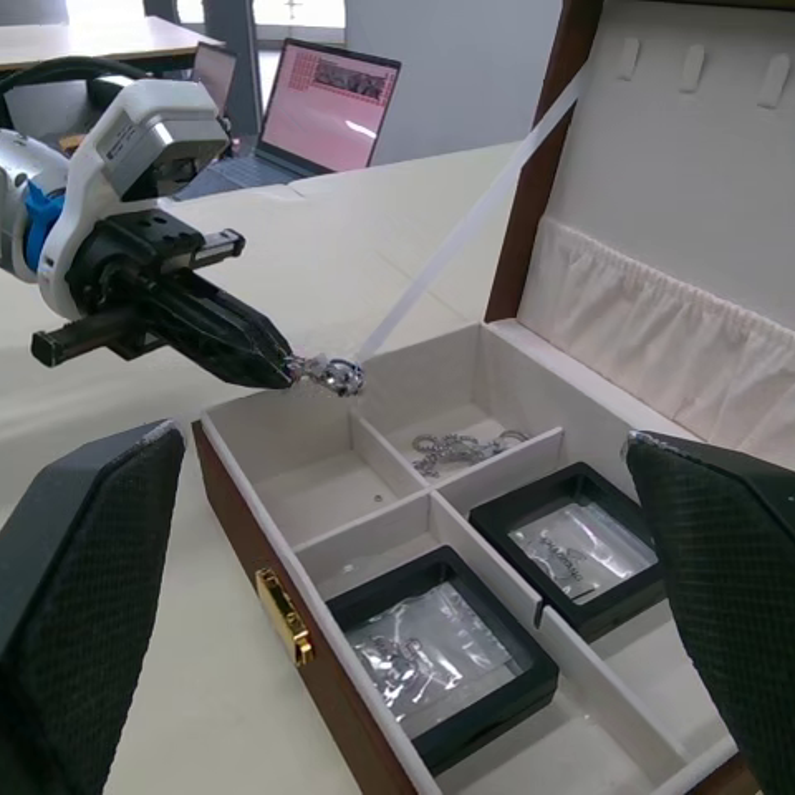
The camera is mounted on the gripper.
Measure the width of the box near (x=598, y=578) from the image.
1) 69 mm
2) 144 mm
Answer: 1
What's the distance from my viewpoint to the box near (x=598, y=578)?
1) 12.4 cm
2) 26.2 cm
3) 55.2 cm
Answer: 2
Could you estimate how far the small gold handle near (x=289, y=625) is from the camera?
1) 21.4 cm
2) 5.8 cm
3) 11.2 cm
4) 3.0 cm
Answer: 1
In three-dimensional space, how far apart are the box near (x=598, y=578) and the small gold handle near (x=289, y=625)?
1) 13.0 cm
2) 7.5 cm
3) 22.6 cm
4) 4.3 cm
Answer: 1
